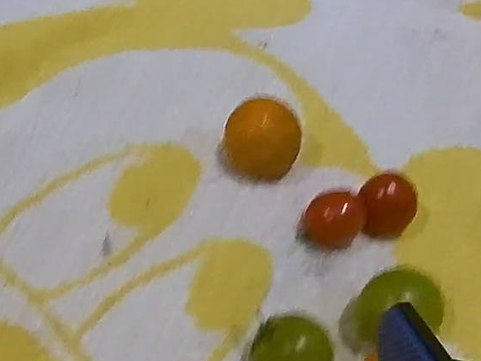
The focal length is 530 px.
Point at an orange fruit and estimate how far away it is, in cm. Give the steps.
Location: (260, 147)
Opposite edges: (255, 179), (269, 98)
Apparent size = sqrt((269 - 255)^2 + (179 - 98)^2) = 82 px
Real size: about 4.0 cm
Depth = focal length * real size / apparent size = 530 * 4.0 / 82 = 25.9 cm
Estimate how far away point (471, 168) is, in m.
0.27
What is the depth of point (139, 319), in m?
0.20
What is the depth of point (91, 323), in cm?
19.8
